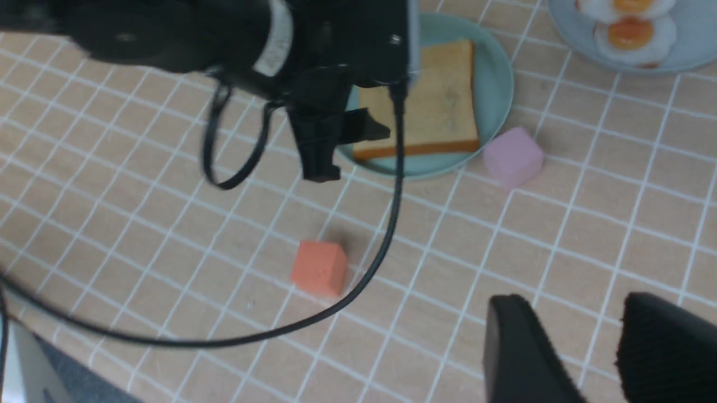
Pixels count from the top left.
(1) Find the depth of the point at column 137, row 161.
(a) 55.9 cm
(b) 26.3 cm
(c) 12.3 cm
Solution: a
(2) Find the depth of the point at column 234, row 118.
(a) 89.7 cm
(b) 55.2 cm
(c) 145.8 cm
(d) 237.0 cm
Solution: b
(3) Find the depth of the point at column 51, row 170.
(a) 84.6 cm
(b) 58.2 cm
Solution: b
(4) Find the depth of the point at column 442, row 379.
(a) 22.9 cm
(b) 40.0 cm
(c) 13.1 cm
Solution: b
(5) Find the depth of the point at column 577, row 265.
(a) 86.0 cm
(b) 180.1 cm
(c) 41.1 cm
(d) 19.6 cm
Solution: c
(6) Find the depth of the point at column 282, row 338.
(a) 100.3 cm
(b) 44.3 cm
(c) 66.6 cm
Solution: b
